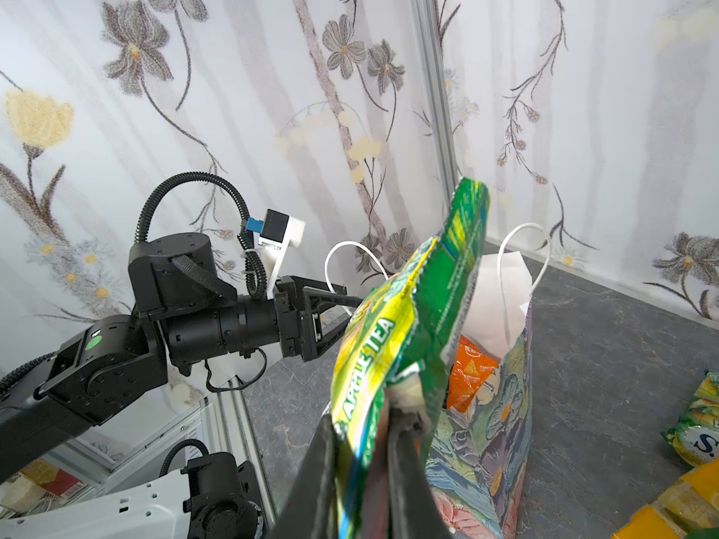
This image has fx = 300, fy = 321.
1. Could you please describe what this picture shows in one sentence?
A robot's wrist camera looks over a grey surface with a patterned bag and some colourful packets, while another black robot arm reaches in from the left in front of flower-patterned walls.
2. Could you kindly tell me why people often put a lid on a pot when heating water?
A lid keeps the heat in, so the water boils sooner.
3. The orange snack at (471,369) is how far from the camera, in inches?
I'd estimate 17.7 inches.
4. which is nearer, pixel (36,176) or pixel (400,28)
pixel (36,176)
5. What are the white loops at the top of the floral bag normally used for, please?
Carrying the bag by hand
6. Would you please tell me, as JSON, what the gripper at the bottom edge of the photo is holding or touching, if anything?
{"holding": "a shiny green and yellow packet"}
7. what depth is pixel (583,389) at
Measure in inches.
Roughly 18.9 inches.
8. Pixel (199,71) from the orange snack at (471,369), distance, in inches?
My estimate is 24.8 inches.
